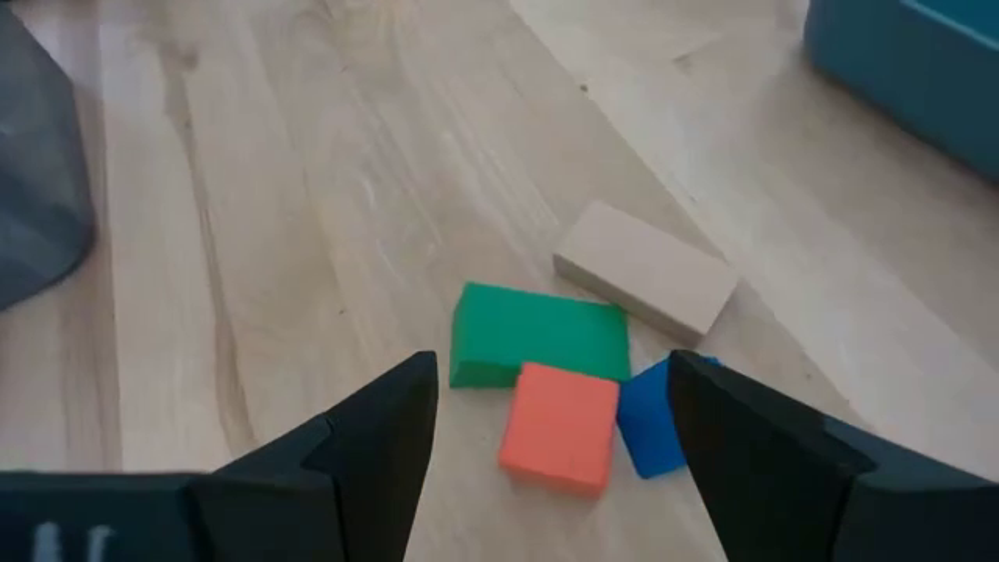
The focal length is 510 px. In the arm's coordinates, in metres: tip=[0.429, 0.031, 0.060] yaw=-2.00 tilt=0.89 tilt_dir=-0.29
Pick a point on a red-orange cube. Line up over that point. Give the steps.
Red-orange cube: at (559, 426)
Where the gripper would land: (563, 416)
Gap right in the picture: about -0.001 m
Gap up in the picture: about -0.003 m
Picture right, in the arm's axes = (cos(yaw), sin(yaw)) = (cos(-2.00), sin(-2.00)) = (-0.416, -0.909)
Picture up, in the arm's axes = (-sin(yaw), cos(yaw)) = (0.909, -0.416)
Move = gap right * picture right + gap up * picture up = -0.001 * (-0.416, -0.909) + (-0.003) * (0.909, -0.416) = (-0.002, 0.002) m
Goal = tip + move = (0.429, 0.031) + (-0.002, 0.002) = (0.427, 0.033) m
Length of the move = sqrt((-0.002)^2 + 0.002^2) = 0.003 m
Lined up before moving (within 0.02 m)? 0.003 < 0.02, so yes
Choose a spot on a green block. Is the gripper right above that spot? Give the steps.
Green block: at (515, 327)
Where the gripper would land: (563, 416)
Gap right in the picture: about -0.014 m
Gap up in the picture: about 0.034 m
Picture right, in the arm's axes = (cos(yaw), sin(yaw)) = (cos(-2.00), sin(-2.00)) = (-0.416, -0.909)
Picture up, in the arm's axes = (-sin(yaw), cos(yaw)) = (0.909, -0.416)
Move = gap right * picture right + gap up * picture up = -0.014 * (-0.416, -0.909) + 0.034 * (0.909, -0.416) = (0.037, -0.001) m
Goal = tip + move = (0.429, 0.031) + (0.037, -0.001) = (0.466, 0.030) m
Length of the move = sqrt(0.037^2 + (-0.001)^2) = 0.037 m
Lined up (within 0.02 m)? 0.037 >= 0.02, so no
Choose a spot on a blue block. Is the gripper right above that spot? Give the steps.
Blue block: at (643, 411)
Where the gripper would land: (563, 416)
Gap right in the picture: about 0.025 m
Gap up in the picture: about 0.006 m
Picture right, in the arm's axes = (cos(yaw), sin(yaw)) = (cos(-2.00), sin(-2.00)) = (-0.416, -0.909)
Picture up, in the arm's axes = (-sin(yaw), cos(yaw)) = (0.909, -0.416)
Move = gap right * picture right + gap up * picture up = 0.025 * (-0.416, -0.909) + 0.006 * (0.909, -0.416) = (-0.005, -0.025) m
Goal = tip + move = (0.429, 0.031) + (-0.005, -0.025) = (0.424, 0.006) m
Length of the move = sqrt((-0.005)^2 + (-0.025)^2) = 0.025 m
Lined up (within 0.02 m)? 0.025 >= 0.02, so no
